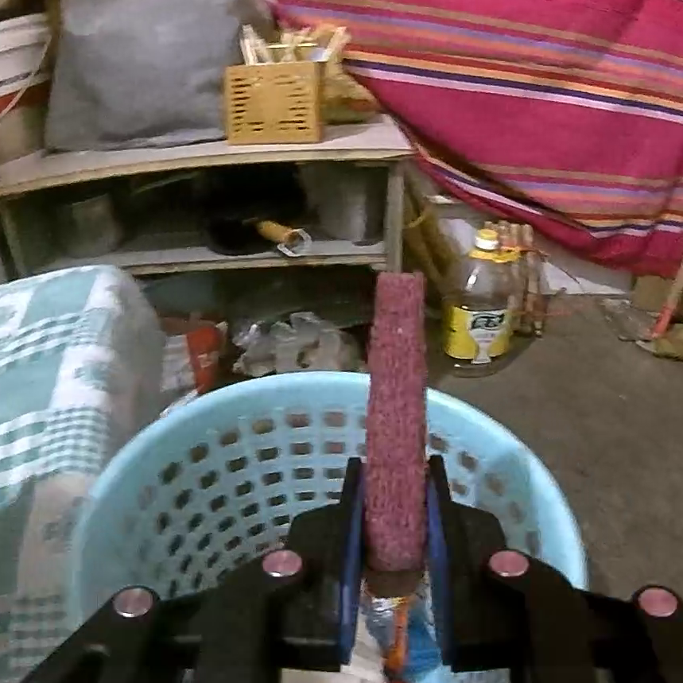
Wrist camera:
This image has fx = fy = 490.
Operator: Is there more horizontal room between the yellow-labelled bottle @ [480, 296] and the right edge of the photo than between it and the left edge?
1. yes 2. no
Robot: 2
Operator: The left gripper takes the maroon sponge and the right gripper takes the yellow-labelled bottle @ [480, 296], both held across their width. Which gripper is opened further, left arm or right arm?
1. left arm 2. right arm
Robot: 2
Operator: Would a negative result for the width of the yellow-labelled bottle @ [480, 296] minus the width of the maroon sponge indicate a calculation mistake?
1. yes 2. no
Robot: 1
